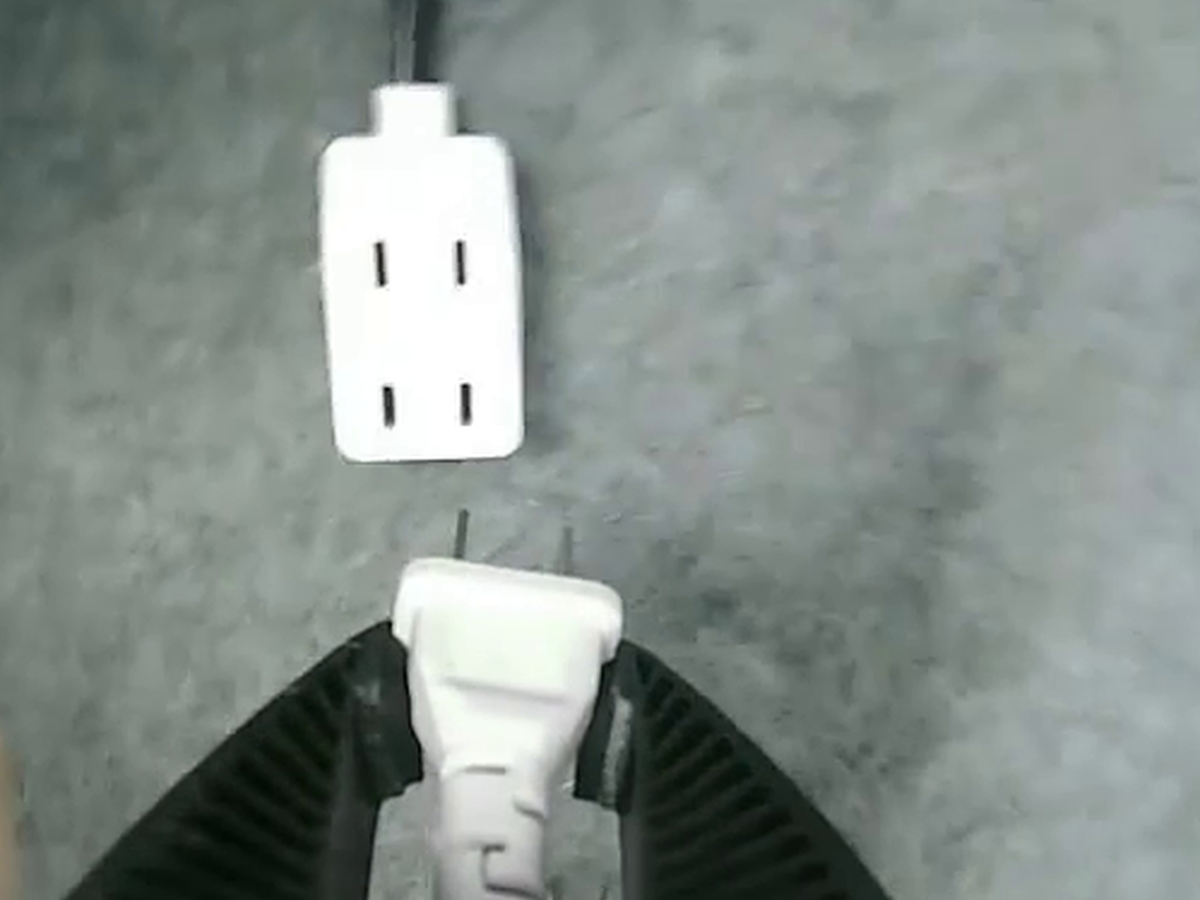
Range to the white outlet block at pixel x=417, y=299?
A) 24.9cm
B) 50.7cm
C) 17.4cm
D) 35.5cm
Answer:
C) 17.4cm
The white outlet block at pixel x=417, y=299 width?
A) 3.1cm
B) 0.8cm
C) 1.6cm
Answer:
A) 3.1cm
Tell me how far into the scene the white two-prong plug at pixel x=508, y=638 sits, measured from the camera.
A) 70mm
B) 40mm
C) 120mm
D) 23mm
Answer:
C) 120mm
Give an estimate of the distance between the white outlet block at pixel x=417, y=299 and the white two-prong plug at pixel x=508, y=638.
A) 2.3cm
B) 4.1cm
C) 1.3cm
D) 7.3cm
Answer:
D) 7.3cm
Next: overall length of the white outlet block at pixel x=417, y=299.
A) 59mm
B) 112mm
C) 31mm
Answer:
A) 59mm
